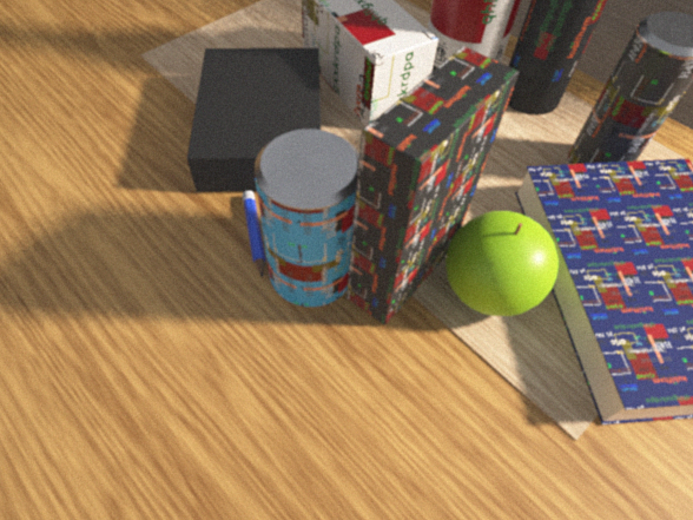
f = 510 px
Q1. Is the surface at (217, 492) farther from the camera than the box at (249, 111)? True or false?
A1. false

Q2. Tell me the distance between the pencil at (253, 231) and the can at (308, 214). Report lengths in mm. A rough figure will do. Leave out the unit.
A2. 133

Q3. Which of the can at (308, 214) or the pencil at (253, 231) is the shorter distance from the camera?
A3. can

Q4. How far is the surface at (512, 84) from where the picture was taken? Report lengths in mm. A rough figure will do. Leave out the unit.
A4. 292

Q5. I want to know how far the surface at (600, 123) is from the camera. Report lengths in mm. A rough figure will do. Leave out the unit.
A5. 433

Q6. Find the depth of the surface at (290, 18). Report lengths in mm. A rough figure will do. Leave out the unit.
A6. 608

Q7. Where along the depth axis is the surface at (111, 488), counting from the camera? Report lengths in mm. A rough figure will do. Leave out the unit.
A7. 311

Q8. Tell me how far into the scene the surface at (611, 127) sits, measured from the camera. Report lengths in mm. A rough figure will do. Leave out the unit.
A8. 427

